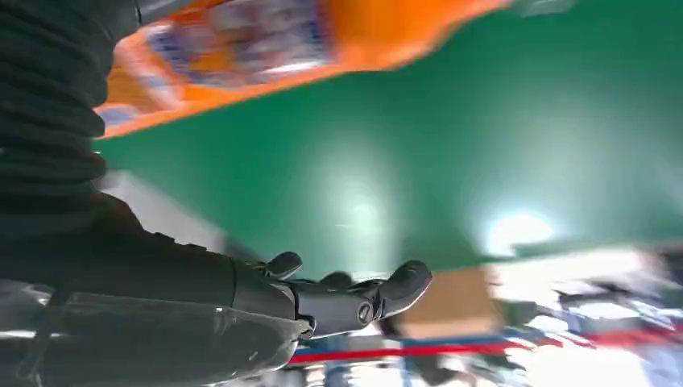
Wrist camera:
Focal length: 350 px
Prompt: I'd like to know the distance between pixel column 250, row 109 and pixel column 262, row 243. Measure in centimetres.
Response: 32.7

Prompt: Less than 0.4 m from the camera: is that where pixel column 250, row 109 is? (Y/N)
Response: Y

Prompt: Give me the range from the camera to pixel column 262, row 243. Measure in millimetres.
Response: 569

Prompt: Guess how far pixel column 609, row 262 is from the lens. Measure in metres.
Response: 0.719

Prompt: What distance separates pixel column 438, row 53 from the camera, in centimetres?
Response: 24.1

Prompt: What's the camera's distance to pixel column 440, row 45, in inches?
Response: 9.3

